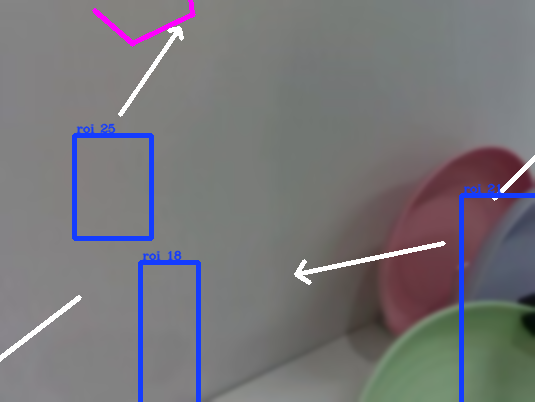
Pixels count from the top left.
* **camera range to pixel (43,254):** 32.3 centimetres
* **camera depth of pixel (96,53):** 29.2 centimetres
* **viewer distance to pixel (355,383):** 46.2 centimetres
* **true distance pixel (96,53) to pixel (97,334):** 19.5 centimetres
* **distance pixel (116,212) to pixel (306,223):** 16.8 centimetres
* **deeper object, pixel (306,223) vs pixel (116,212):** pixel (306,223)
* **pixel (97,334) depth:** 36.6 centimetres
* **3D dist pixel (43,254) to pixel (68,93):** 10.3 centimetres
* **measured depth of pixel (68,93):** 29.3 centimetres
